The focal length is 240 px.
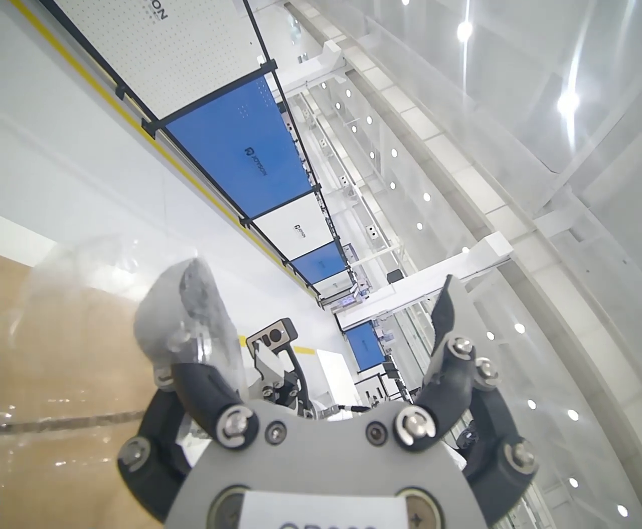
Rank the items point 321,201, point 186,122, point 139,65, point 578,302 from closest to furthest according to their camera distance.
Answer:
point 139,65
point 186,122
point 321,201
point 578,302

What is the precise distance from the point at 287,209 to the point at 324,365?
2238 mm

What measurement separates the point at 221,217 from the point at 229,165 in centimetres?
57.3

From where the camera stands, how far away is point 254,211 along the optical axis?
311.8 cm

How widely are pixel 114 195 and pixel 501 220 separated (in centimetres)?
656.8

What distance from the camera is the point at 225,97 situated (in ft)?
6.29

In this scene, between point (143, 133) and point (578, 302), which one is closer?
point (143, 133)

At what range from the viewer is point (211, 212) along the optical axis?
2475 mm

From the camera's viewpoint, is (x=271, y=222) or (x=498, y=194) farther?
(x=498, y=194)

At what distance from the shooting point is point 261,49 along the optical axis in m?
1.72

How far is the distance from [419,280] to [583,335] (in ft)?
10.63

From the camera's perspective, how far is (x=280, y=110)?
214.7cm

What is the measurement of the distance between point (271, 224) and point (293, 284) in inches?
58.07

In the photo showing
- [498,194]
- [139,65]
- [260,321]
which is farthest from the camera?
[498,194]

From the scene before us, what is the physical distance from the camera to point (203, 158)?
2.29m

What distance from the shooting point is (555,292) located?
4585 millimetres

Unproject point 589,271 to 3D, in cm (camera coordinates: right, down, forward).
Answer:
(520.9, 15.1, 438.2)

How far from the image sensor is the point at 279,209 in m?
3.21

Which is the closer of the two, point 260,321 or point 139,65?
point 139,65

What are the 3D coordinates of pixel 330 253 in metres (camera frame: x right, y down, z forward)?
(0.062, -0.216, 4.638)

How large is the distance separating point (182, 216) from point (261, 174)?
3.522ft

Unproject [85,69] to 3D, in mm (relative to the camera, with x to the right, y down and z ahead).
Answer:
(-1591, -1278, 1390)

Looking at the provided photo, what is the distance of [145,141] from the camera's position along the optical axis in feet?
5.89
